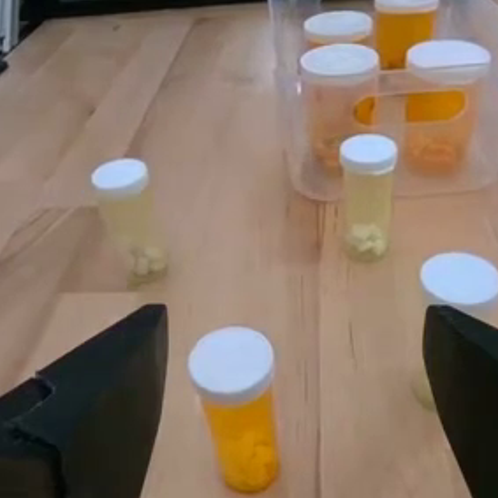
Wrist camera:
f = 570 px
Operator: Turn this picture upside down. Is the small white-capped medicine bottle @ (118, 178) then on the right or left of the white cap @ (231, 354)?
a: right
b: left
Robot: a
Operator: In a mirrored, selfie-style preview of this shot, which way from the small white-capped medicine bottle @ (118, 178) is the white cap @ (231, 354): right or left?
a: left
b: right
Robot: a
Operator: Is `depth(the small white-capped medicine bottle @ (118, 178)) - depth(the white cap @ (231, 354))` positive or negative?
a: negative
b: positive
Robot: b
Operator: Applying a synthetic depth-of-field filter focused right near the lens, which would lose more detail, the small white-capped medicine bottle @ (118, 178) or the white cap @ (231, 354)?
a: the white cap
b: the small white-capped medicine bottle
Robot: b
